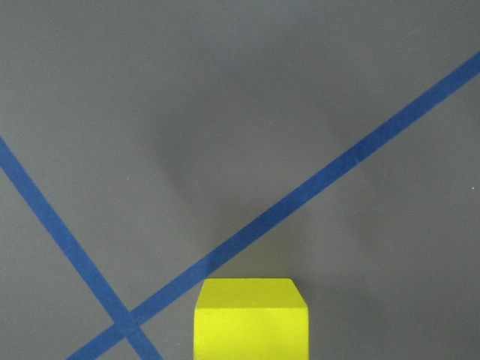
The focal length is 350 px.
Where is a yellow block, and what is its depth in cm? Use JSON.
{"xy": [249, 319], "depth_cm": 15.3}
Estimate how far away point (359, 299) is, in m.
0.201
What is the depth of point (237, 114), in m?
0.200
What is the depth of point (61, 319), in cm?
20.1
